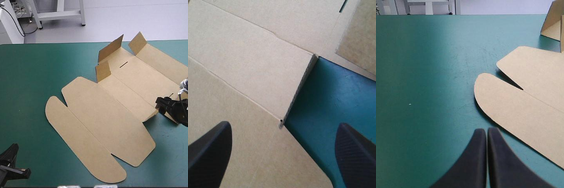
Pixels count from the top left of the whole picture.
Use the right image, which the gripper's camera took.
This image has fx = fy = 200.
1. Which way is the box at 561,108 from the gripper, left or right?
right
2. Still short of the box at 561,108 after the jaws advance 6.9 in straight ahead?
Yep.
